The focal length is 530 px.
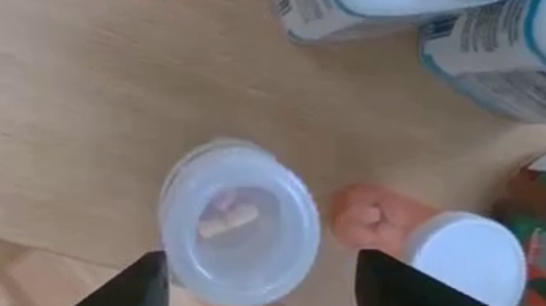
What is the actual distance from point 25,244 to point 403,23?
0.124 meters

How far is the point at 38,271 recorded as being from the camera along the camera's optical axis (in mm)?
294

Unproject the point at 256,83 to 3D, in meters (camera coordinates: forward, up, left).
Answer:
(0.166, 0.021, 0.006)

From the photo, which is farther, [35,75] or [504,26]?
[35,75]

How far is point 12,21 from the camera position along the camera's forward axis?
0.148m

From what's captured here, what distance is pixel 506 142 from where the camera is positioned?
0.612 ft

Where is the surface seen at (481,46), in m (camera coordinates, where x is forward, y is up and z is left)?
(0.142, 0.027, -0.052)

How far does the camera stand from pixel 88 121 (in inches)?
6.14

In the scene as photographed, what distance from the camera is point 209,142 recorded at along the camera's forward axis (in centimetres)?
16.5

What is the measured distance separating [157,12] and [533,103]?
0.357ft

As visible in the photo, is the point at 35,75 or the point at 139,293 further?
the point at 35,75

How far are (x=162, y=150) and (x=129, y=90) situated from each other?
0.81 inches

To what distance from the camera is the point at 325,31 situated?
0.448ft

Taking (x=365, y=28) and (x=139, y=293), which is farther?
(x=365, y=28)

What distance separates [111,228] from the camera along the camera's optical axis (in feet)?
0.525

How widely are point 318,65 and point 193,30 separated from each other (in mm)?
41

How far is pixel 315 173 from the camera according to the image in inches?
6.83
